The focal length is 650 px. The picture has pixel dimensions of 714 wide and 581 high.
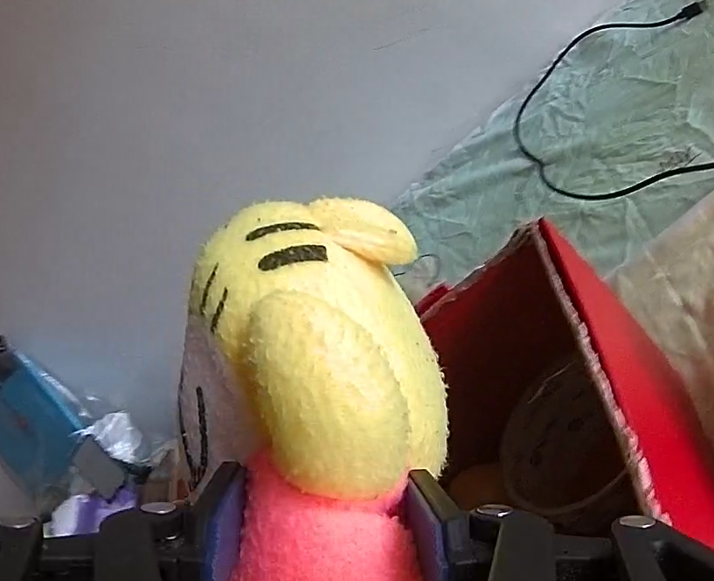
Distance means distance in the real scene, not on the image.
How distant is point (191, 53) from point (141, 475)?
1.802ft

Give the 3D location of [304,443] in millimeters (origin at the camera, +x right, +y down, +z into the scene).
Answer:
(-9, 26, 111)

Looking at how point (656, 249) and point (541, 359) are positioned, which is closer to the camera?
point (541, 359)

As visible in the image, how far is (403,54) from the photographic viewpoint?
0.624 m

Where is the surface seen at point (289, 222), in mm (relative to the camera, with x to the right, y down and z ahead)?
(-15, -16, 149)

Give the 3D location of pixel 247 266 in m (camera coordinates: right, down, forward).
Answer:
(-0.024, -0.005, 0.140)

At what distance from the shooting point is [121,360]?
897 mm

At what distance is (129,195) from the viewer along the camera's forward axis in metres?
0.732

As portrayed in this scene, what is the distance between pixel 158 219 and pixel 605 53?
0.526 metres

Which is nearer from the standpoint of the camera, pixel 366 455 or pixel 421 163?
pixel 366 455

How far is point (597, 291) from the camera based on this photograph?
0.247 metres

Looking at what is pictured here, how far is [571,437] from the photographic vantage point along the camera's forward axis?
0.306m

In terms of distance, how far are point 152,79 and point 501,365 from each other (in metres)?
0.514

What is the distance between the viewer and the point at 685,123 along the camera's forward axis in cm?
40.7

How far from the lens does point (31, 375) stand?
2.823ft

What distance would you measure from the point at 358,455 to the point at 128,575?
0.050 meters

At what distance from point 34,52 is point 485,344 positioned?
596 mm

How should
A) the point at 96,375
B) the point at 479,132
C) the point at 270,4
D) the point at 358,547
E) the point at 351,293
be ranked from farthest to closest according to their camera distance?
the point at 96,375 > the point at 479,132 > the point at 270,4 > the point at 351,293 > the point at 358,547

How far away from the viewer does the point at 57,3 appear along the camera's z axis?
586 millimetres

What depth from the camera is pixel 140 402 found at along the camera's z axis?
3.106 feet

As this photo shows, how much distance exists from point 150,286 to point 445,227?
412mm

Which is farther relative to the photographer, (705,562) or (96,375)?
(96,375)

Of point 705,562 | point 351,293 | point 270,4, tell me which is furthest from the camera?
point 270,4
